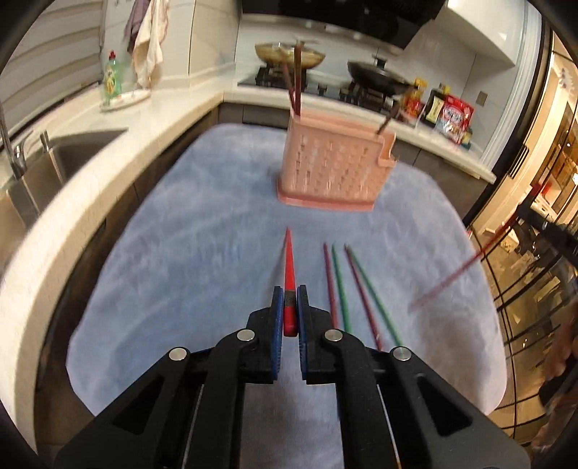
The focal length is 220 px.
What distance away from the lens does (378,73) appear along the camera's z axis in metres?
0.681

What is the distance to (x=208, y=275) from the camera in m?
0.255

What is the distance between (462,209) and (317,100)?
3.092 ft

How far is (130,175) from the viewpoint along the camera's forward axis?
30.4 centimetres

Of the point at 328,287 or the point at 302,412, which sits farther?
the point at 328,287

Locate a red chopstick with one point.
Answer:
[289,260]

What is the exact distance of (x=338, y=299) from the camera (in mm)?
268

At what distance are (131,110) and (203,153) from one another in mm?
344

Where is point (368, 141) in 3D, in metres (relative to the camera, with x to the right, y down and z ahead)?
(0.113, -0.134, 0.287)

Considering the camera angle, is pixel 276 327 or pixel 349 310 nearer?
pixel 276 327

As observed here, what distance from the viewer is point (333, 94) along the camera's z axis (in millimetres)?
789

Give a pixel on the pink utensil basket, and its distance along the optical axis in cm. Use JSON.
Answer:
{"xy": [334, 173], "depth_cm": 33.0}

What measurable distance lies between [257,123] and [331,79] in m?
0.652

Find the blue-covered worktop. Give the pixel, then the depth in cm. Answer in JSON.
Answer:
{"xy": [181, 271], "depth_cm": 25.0}

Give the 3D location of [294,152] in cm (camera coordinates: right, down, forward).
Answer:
(0.7, -11.8, 30.4)

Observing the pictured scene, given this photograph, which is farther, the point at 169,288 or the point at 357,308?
the point at 357,308

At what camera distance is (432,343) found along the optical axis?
0.242m

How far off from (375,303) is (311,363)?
0.784 ft

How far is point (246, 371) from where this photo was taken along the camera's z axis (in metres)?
0.062

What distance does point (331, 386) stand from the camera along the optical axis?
0.195 meters
